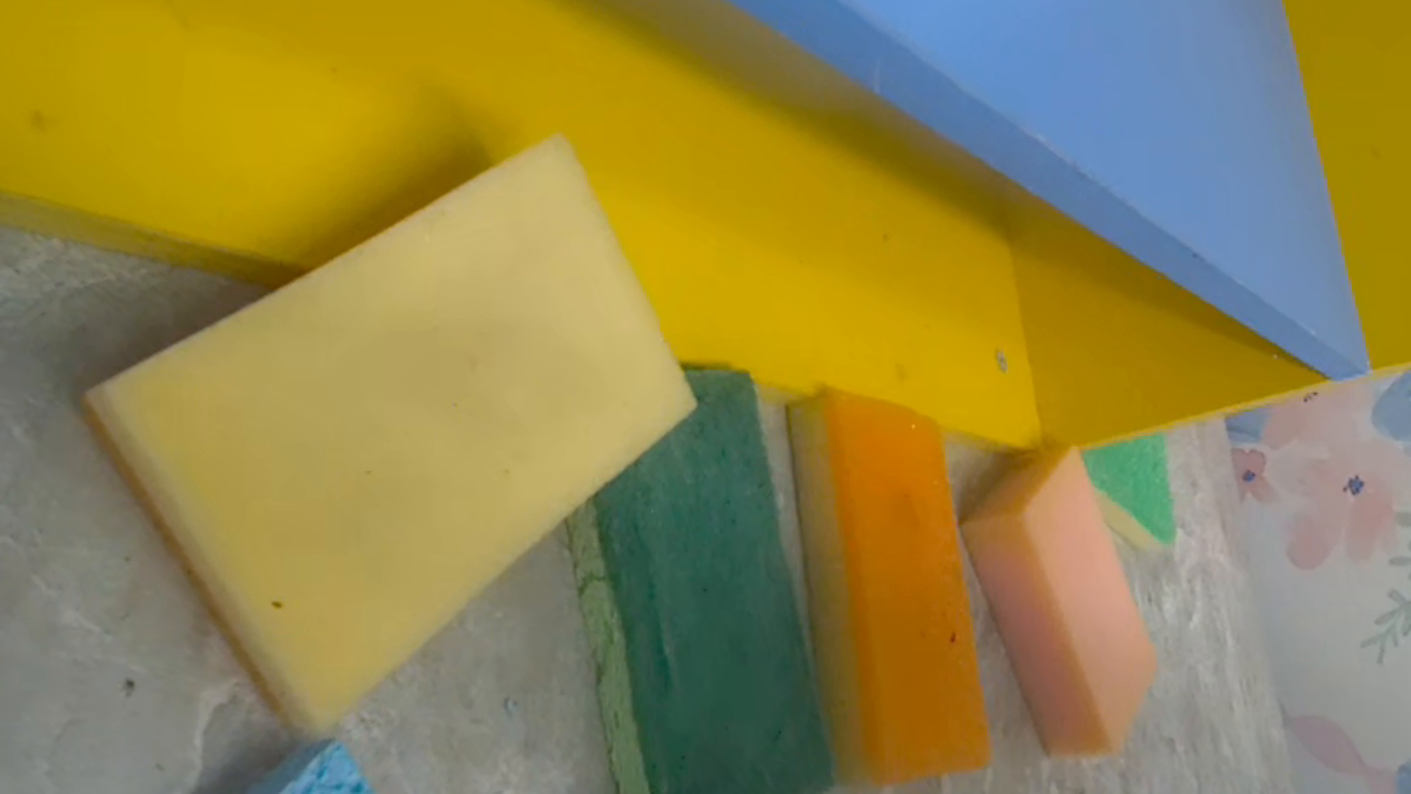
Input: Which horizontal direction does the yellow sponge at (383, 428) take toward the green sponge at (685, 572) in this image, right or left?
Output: Right
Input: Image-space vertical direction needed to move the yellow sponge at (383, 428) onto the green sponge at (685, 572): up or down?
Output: Down
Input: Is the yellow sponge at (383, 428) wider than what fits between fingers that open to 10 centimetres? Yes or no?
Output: No
